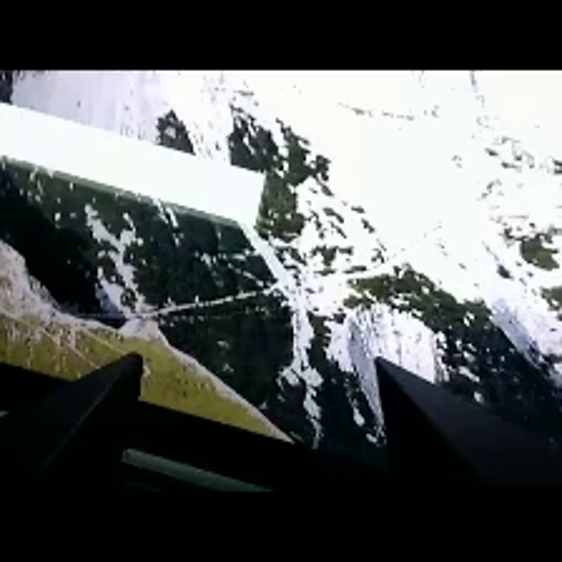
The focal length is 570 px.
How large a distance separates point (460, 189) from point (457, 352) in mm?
98

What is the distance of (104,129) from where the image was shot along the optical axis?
1.215ft

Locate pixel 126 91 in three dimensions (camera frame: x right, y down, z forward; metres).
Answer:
(-0.074, -0.138, 0.362)

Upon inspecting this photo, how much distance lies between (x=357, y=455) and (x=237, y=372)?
0.096 metres

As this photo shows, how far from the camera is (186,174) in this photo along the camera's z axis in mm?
366

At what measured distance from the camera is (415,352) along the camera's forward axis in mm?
358

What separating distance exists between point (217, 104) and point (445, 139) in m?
0.136

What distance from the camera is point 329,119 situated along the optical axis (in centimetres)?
34.0

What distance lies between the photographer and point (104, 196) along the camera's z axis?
38.1 centimetres

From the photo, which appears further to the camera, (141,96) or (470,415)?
(141,96)

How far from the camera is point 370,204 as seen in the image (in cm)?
34.6

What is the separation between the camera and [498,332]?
1.132 ft

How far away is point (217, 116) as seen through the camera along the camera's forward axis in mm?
353

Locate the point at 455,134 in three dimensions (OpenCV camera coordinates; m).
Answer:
(0.120, -0.101, 0.327)

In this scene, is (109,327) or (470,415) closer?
(470,415)

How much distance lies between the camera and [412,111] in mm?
329

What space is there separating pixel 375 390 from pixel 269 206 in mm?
134

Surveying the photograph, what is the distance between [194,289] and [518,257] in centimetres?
19.8

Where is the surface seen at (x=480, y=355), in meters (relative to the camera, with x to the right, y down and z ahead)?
(0.144, 0.026, 0.350)

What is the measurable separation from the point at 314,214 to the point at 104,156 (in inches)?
5.60
